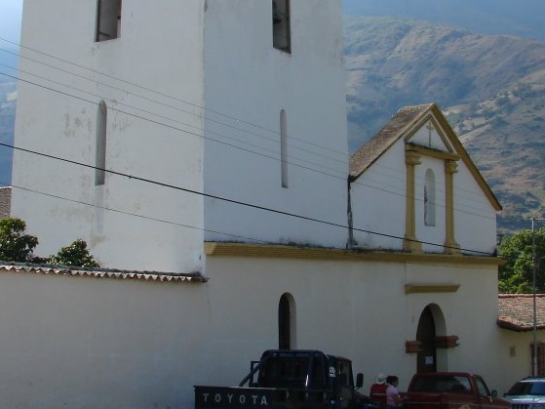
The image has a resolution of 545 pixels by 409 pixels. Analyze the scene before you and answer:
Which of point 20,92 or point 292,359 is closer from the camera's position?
point 292,359

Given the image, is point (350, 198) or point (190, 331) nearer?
point (190, 331)

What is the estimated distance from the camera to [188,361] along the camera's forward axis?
19.7 metres

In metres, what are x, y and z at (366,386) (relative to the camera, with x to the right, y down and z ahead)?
(2.39, 4.63, 25.62)

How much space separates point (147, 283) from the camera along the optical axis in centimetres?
1893

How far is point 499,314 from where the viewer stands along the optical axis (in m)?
33.5

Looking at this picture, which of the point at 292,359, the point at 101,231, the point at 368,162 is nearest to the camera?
the point at 292,359

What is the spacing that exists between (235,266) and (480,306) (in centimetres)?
1272

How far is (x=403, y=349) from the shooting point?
26.7 meters

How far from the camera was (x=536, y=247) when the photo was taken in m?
49.0

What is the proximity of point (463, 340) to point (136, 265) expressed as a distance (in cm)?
1267

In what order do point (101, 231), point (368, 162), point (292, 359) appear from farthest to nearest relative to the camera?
point (368, 162)
point (101, 231)
point (292, 359)

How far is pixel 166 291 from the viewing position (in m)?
19.3

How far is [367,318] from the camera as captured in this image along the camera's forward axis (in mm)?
25257

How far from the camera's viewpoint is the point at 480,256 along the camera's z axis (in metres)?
31.5

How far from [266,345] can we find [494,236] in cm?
1334

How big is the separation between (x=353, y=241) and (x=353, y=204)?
966mm

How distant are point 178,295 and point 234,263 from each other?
179 cm

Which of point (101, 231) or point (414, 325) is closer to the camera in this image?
point (101, 231)

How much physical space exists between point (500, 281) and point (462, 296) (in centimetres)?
2237

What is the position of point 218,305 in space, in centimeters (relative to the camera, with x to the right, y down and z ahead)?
(-110, 206, 2055)

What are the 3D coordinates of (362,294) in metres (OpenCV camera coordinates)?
(2.26, 2.26, 25.15)

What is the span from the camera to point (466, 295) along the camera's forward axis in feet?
99.9
